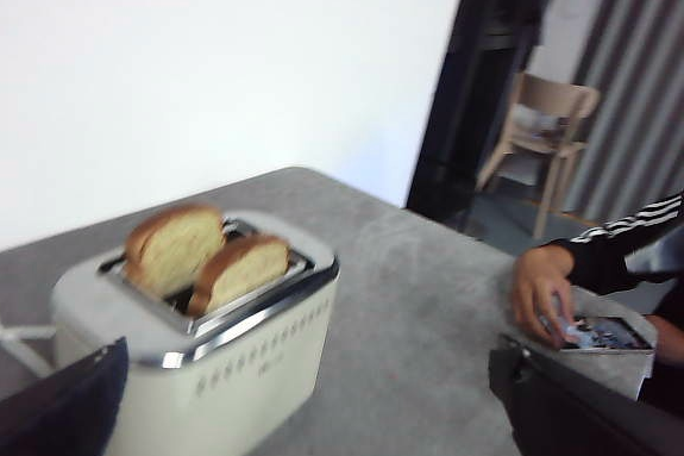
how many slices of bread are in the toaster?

Two slices

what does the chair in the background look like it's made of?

It looks like it's made of light-colored wood.

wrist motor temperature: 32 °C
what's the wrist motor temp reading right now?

The wrist motor temperature reads 32 °C.

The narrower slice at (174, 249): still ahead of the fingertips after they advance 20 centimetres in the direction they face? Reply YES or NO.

YES

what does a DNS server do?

It translates domain names into IP addresses so computers can find each other on a network.

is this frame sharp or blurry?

It's somewhat blurry, probably from camera motion.

